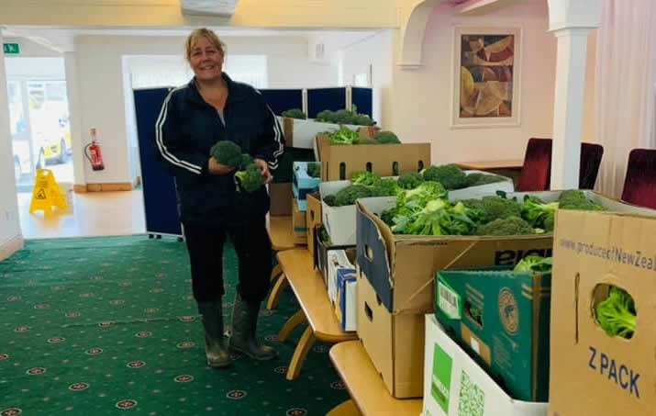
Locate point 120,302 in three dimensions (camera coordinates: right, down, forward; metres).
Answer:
(-1.33, 0.60, 3.92)

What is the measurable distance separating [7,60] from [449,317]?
9.90 metres

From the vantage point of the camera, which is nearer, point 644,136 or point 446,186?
point 446,186

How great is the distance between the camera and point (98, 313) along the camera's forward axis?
3.71 meters

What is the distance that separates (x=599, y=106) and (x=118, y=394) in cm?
390

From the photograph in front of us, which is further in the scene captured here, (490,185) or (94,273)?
(94,273)

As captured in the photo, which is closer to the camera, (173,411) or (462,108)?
(173,411)

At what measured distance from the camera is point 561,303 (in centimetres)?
89

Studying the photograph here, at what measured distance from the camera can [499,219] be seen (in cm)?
152

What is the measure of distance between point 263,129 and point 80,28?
11.2 ft

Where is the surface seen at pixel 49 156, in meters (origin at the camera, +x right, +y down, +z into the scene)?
(-4.80, -0.88, 10.53)

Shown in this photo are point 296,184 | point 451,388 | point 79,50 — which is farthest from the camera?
point 79,50

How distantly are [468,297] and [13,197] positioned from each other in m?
5.27

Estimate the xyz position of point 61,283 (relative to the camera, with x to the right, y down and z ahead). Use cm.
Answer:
(-190, 54, 436)

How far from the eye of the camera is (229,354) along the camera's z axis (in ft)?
9.59

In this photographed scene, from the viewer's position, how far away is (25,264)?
4.93 m

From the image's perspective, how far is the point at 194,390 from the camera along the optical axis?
267 centimetres

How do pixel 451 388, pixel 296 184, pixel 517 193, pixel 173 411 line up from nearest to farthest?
pixel 451 388 → pixel 517 193 → pixel 173 411 → pixel 296 184

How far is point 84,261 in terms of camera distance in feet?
16.4

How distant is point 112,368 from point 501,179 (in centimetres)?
199

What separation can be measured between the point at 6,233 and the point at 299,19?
10.3 ft

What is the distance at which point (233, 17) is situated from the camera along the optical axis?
5.33m

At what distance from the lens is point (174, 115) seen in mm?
2520
